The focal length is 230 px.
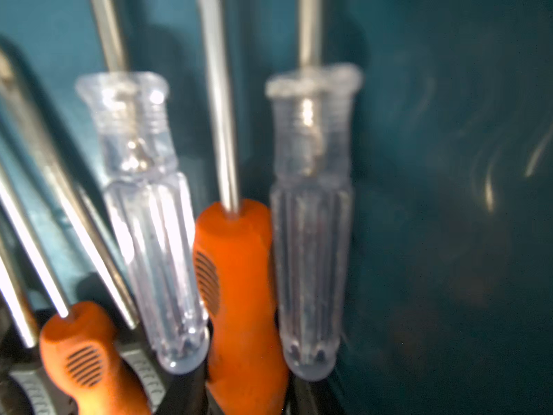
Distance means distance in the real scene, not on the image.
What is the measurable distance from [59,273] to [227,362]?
0.07 m

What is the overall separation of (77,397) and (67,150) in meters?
0.09

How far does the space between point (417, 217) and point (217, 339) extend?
69 millimetres

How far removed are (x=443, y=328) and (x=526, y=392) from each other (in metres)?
0.04

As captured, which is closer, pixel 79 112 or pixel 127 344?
pixel 79 112

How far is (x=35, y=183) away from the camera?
0.06 metres

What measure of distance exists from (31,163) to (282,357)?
0.303 feet

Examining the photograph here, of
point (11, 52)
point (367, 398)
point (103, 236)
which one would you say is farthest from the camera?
point (367, 398)

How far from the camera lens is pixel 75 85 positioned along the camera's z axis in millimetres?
51

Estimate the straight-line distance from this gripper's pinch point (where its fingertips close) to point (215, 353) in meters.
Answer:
0.03

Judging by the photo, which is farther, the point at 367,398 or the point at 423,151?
the point at 367,398

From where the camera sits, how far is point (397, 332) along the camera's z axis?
0.09 metres

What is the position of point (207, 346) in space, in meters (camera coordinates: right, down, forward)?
(-0.023, 0.043, 0.075)

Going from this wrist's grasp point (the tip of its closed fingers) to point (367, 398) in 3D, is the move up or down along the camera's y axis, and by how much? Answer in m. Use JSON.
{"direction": "down", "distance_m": 0.022}

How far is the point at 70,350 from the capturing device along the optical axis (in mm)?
73

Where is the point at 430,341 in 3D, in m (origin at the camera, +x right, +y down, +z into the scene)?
(0.054, 0.045, 0.088)

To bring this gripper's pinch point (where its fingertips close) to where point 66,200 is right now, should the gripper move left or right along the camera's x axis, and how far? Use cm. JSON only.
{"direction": "left", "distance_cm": 5.1}

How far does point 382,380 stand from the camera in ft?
0.32

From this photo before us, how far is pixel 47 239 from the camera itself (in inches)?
2.72

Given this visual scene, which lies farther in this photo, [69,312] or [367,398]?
[367,398]

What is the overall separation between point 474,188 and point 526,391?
3.28 inches

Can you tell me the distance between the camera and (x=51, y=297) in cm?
7.4

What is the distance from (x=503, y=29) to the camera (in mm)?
54

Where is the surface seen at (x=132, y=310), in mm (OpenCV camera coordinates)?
(-55, 36, 82)

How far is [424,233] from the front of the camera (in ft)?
0.24

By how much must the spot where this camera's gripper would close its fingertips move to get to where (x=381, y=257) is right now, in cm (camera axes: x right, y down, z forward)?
(4.2, -3.7, -1.8)

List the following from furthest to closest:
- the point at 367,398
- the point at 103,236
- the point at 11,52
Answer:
the point at 367,398, the point at 103,236, the point at 11,52
